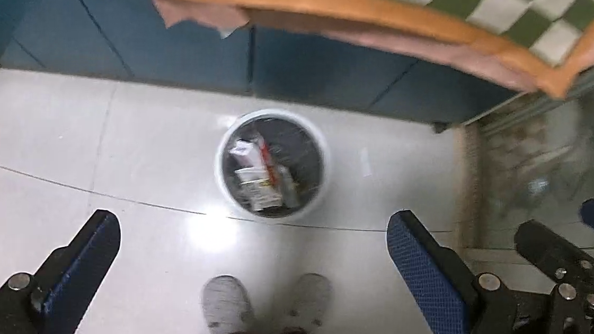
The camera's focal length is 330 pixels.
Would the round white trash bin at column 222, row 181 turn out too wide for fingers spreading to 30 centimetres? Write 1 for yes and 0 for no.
0
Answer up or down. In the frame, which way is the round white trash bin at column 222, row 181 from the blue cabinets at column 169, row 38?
Down
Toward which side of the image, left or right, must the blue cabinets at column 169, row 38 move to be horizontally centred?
Right
